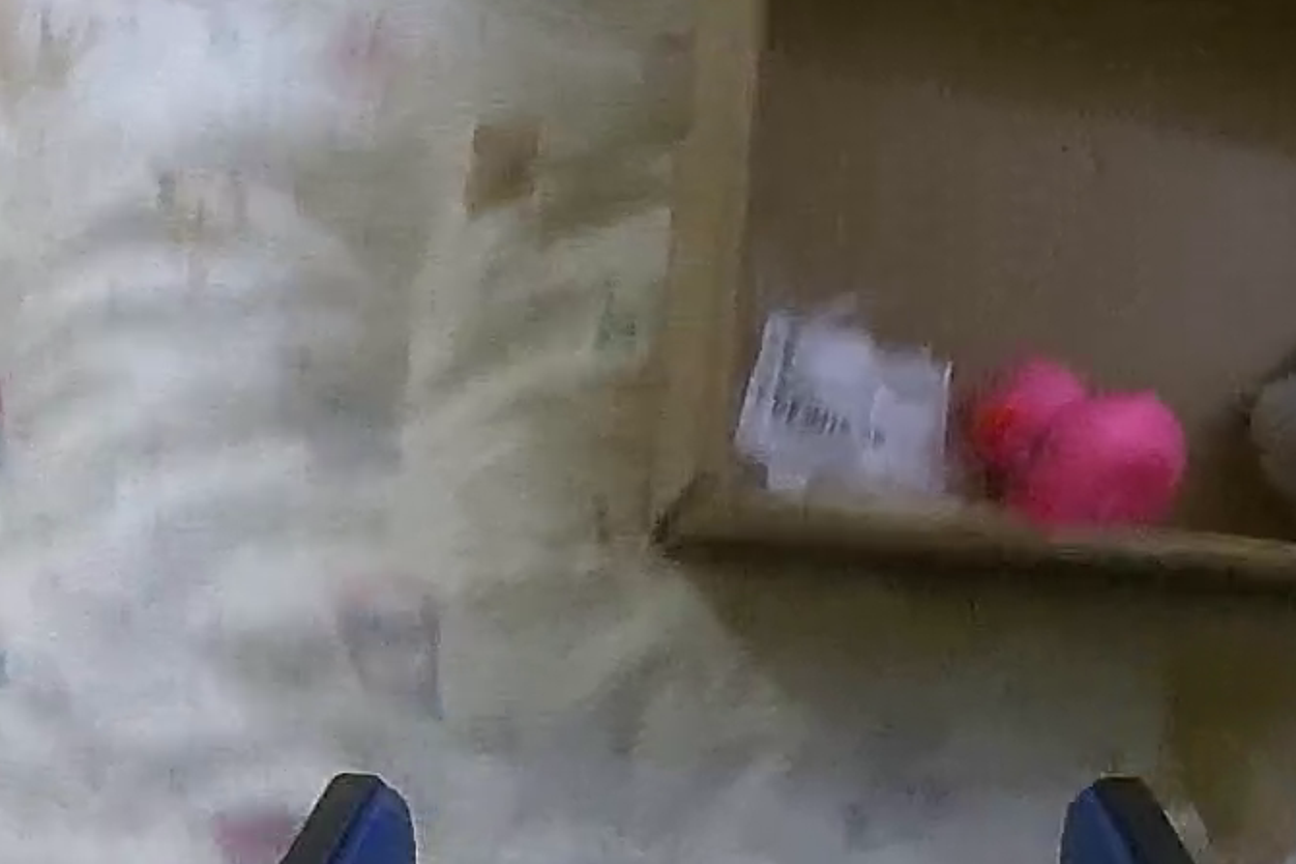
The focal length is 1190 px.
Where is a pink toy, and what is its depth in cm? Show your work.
Location: (1059, 449)
Edge pixels: (967, 416), (1179, 488)
Size in the image = √((1179 − 967)² + (488 − 416)²) = 224 px
Real size ≈ 5.1 cm
Depth = focal length × real size ÷ size in the image = 1190 × 5.1 ÷ 224 = 27.1 cm
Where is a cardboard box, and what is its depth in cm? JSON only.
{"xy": [1113, 39], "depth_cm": 30.8}
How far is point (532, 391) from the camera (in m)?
0.27
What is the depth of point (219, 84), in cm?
28.1
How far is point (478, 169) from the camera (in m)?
0.29
